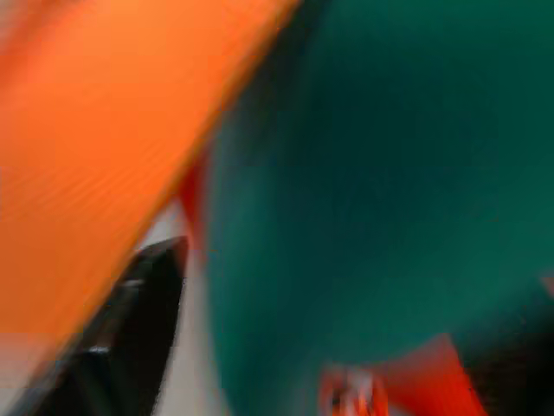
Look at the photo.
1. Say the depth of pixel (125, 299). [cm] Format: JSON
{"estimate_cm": 6.4}
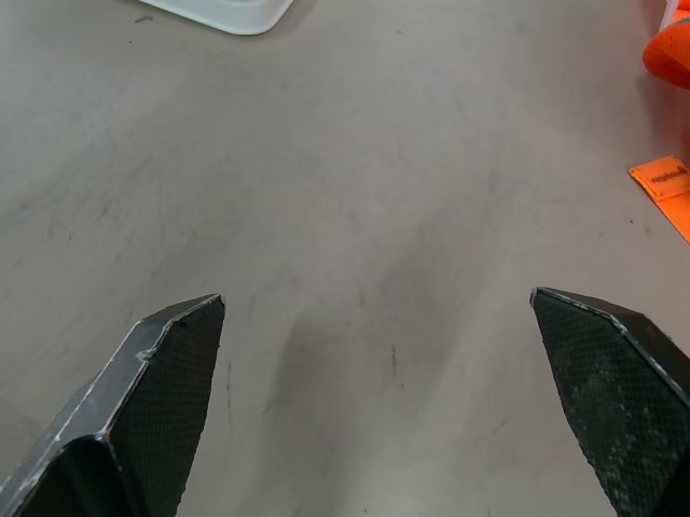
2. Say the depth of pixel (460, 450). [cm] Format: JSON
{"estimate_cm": 11.6}
